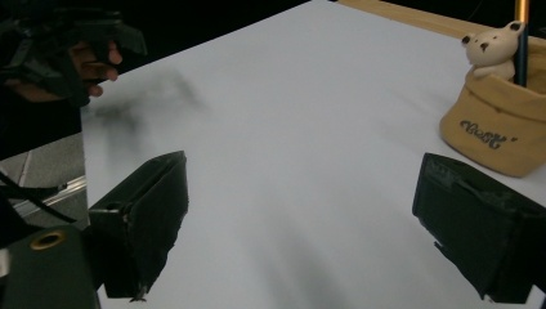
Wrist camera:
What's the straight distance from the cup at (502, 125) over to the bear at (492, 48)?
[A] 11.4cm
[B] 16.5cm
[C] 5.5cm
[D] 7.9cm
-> [C]
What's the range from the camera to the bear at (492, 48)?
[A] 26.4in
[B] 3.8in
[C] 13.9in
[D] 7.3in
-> [D]
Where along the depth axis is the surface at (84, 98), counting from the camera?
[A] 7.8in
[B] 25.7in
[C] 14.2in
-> [C]
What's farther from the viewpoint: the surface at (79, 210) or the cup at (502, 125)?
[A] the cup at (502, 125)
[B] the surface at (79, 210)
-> [B]
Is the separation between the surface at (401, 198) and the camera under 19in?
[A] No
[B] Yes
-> [B]
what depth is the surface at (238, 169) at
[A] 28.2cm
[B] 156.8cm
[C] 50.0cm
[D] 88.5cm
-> [A]
